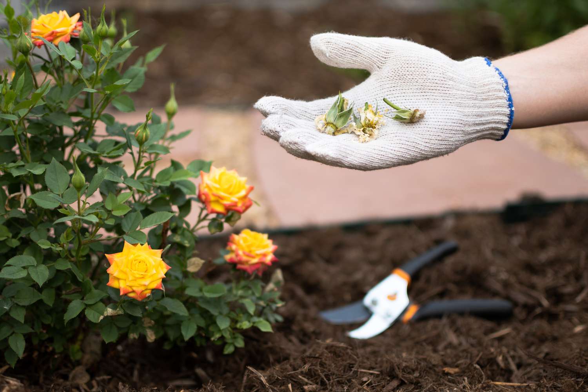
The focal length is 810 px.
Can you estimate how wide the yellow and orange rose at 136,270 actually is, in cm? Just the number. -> 4.7
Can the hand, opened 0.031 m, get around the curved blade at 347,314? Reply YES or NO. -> YES.
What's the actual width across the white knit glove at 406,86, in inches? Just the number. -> 4.4
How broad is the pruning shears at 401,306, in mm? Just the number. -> 56
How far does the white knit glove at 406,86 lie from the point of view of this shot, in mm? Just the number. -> 724
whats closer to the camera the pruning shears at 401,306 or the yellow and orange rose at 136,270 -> yellow and orange rose
